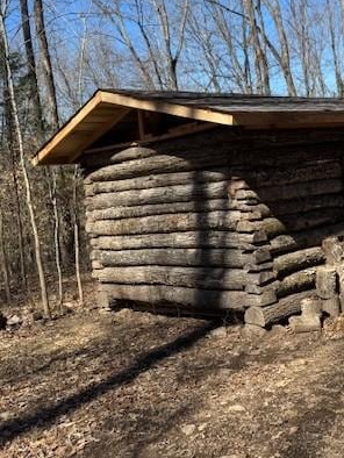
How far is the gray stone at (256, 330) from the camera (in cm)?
695.7
